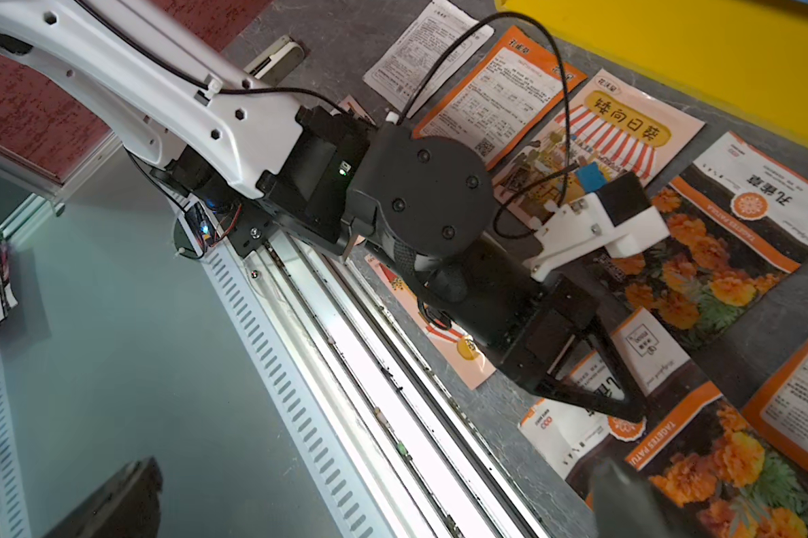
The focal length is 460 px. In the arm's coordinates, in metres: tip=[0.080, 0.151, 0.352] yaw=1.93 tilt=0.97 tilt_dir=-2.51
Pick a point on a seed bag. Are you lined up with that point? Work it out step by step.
Seed bag: at (711, 472)
Where the gripper would land if lowered vertically: (520, 477)
Error right in the picture ≈ 0.122 m
Error up in the picture ≈ 0.004 m
Picture right, in the arm's axes = (cos(yaw), sin(yaw)) = (cos(1.93), sin(1.93)) = (-0.352, 0.936)
Picture up, in the arm's axes = (-sin(yaw), cos(yaw)) = (-0.936, -0.352)
Move = error right · picture right + error up · picture up = 0.122 · (-0.352, 0.936) + 0.004 · (-0.936, -0.352) = (-0.047, 0.113) m
New position = tip + move = (0.080, 0.151) + (-0.047, 0.113) = (0.033, 0.264) m
Length of the move = √((-0.047)² + 0.113²) = 0.122 m
Lined up (within 0.02 m)? 0.122 ≥ 0.02, so no
